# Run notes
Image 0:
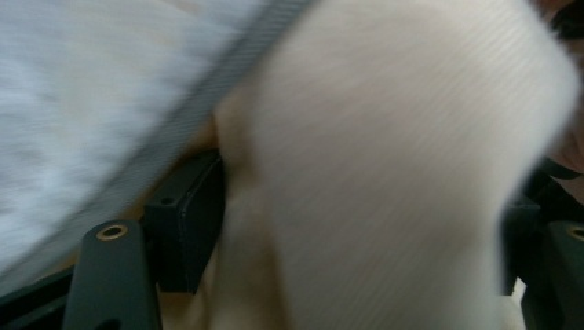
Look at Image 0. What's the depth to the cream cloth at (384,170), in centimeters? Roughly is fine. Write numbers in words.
seven centimetres

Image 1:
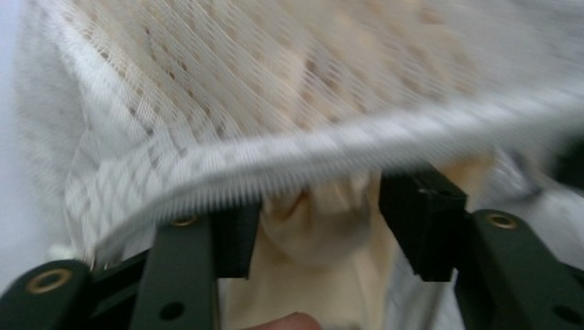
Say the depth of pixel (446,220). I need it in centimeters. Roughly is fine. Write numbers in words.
seven centimetres

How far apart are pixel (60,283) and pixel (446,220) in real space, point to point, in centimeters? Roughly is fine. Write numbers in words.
eight centimetres

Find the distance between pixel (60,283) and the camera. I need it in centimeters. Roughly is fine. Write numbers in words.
six centimetres

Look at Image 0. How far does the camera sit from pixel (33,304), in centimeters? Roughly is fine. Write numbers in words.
six centimetres

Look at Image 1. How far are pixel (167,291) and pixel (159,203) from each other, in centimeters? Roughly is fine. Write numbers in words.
three centimetres

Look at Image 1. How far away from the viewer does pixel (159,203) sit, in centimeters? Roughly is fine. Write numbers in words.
seven centimetres

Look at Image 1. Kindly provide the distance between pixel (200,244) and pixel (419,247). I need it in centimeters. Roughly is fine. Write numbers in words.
five centimetres

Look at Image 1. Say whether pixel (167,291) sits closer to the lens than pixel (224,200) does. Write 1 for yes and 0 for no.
1

